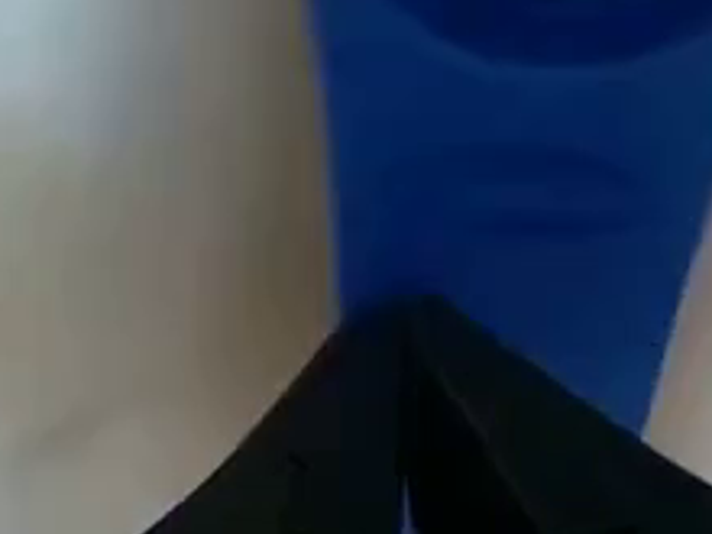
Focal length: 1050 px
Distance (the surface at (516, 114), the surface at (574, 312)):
0.024 m
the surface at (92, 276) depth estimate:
0.123 m
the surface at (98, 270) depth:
0.123 m
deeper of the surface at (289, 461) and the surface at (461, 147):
The surface at (461, 147)
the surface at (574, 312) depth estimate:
0.124 m
